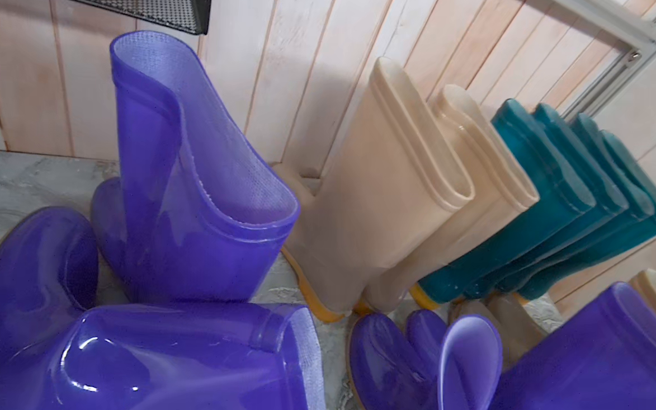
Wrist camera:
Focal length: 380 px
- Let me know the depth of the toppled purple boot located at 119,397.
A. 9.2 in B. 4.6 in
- A
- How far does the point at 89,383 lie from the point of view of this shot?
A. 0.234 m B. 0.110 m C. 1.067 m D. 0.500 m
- A
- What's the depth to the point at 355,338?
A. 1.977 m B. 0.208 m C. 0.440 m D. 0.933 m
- C
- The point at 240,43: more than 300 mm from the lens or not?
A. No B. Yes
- B
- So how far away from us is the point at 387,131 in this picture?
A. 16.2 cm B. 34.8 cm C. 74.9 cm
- B
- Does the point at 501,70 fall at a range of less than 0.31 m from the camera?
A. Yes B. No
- B
